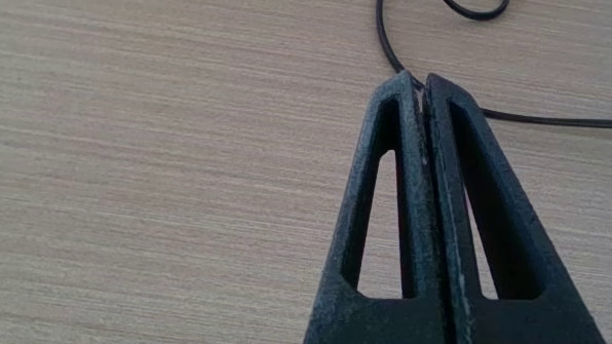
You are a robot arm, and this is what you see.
Operator: Next: depth of pixel (398,31) minus depth of pixel (72,189).
Robot: 2.4 inches
Operator: Give me the range from the camera to pixel (132,121).
Robot: 11.5 inches
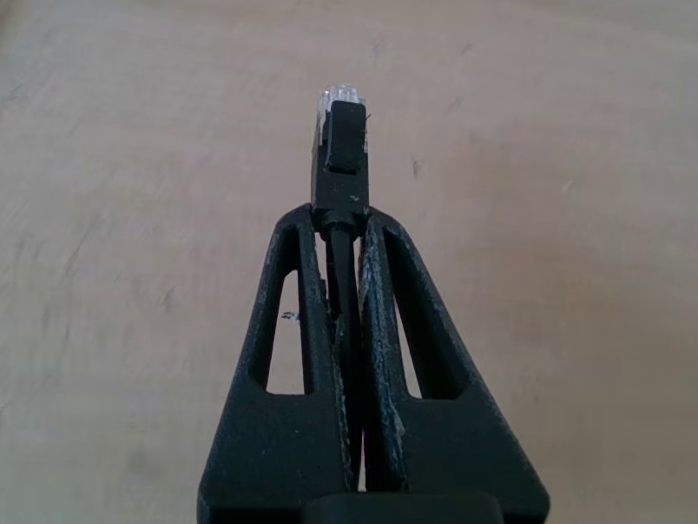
Operator: Next: depth of pixel (394,19) minus depth of pixel (327,387).
Robot: 4.7 inches
Operator: Give me the range from the camera to pixel (168,275).
Robot: 5.7 inches
